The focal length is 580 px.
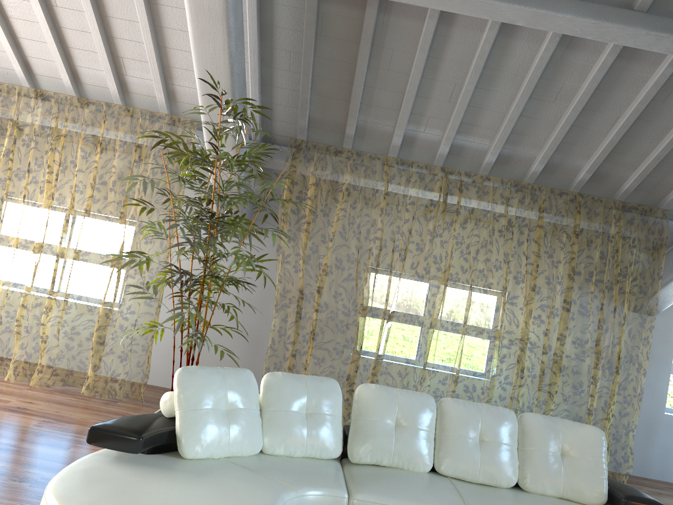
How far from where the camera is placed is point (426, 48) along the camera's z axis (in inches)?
169

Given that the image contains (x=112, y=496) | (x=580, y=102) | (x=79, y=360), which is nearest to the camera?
(x=112, y=496)

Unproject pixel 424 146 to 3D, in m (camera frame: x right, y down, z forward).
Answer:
(0.80, -0.96, 5.27)

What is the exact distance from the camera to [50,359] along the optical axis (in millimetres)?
11984

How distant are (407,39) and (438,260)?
6.91 metres

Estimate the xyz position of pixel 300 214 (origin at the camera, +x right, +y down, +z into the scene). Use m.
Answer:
(-0.73, -0.77, 11.89)

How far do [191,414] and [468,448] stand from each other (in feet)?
4.96

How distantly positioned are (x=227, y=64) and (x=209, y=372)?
86.8 inches

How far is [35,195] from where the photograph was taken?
12990 mm

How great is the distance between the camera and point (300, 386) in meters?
3.21

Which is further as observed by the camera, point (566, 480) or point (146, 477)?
point (566, 480)

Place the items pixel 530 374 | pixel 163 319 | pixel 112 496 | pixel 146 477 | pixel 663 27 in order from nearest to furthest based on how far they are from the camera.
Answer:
pixel 112 496, pixel 146 477, pixel 663 27, pixel 163 319, pixel 530 374

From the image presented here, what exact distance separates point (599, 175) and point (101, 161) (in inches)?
428

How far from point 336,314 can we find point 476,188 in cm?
352

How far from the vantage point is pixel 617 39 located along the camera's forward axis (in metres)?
3.75

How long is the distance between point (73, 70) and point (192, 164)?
1.99 metres

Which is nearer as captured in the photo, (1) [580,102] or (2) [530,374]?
(1) [580,102]

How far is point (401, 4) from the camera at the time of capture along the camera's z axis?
13.4 ft

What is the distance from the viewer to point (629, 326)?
33.8ft

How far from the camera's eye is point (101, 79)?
5.21 metres

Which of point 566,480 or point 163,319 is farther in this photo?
point 163,319

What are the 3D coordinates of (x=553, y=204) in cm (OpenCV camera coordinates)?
(392, -86, 1053)

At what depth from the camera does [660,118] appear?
15.0ft
